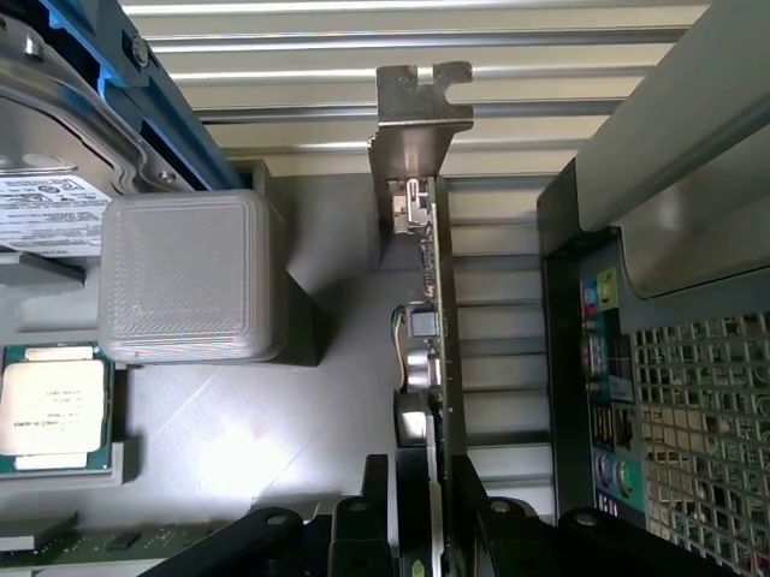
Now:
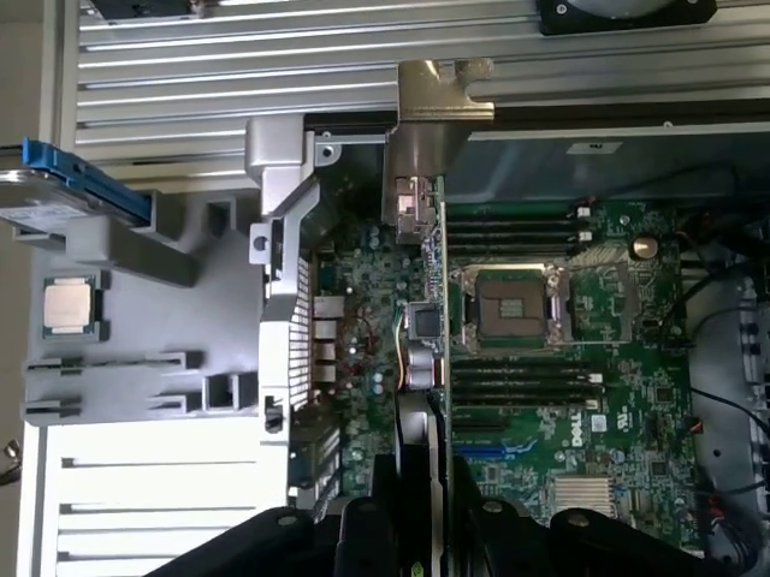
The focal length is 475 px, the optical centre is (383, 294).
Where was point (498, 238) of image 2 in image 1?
out of view
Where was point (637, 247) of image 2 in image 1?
out of view
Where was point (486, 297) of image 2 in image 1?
out of view
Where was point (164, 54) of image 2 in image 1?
out of view
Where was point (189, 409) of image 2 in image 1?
out of view
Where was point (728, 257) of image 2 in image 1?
out of view
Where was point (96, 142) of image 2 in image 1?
hidden
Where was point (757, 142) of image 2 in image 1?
out of view
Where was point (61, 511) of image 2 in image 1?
out of view
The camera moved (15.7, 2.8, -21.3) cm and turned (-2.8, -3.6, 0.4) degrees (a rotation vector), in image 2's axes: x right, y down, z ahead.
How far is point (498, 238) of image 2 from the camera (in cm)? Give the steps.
Match in image 1: out of view, so can't triangulate
Estimated depth ≈ 40.3 cm
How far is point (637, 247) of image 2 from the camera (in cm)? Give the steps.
Match in image 1: out of view, so can't triangulate
Estimated depth ≈ 39.2 cm
